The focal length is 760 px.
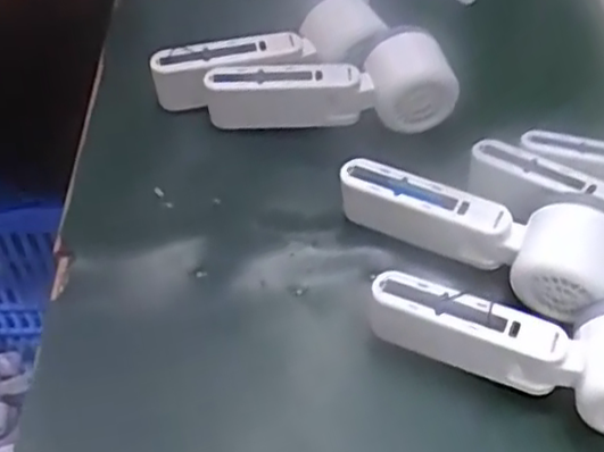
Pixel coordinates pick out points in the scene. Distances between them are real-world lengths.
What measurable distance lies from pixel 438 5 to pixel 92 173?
0.320 metres

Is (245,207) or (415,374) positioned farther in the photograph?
(245,207)

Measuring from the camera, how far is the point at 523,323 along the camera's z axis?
1.249ft

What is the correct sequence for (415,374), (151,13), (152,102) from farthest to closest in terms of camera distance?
(151,13) > (152,102) > (415,374)

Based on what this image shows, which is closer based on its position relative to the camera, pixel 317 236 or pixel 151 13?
pixel 317 236

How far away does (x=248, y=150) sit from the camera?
50.7 cm

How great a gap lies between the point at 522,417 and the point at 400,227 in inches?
4.87

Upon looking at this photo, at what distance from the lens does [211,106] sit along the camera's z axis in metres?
0.509

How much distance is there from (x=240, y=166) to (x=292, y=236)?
0.208ft

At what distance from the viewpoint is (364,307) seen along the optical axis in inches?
16.82

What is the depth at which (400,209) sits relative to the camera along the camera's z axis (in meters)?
0.433

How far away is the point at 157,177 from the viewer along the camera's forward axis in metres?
0.480

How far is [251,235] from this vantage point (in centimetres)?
47.1

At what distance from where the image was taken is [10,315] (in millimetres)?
1016

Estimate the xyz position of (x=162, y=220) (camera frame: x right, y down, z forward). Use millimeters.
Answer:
(-85, -3, 469)

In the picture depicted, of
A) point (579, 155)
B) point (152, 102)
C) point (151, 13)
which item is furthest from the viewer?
point (151, 13)

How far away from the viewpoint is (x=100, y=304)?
41.1cm

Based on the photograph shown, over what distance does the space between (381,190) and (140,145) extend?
0.545 ft

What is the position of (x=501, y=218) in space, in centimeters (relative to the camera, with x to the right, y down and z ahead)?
(10.9, -0.4, 41.4)

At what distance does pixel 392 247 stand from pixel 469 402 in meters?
0.104

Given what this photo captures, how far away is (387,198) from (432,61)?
0.122 m

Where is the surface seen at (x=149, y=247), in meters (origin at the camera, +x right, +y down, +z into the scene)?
(-0.091, 0.012, 0.461)
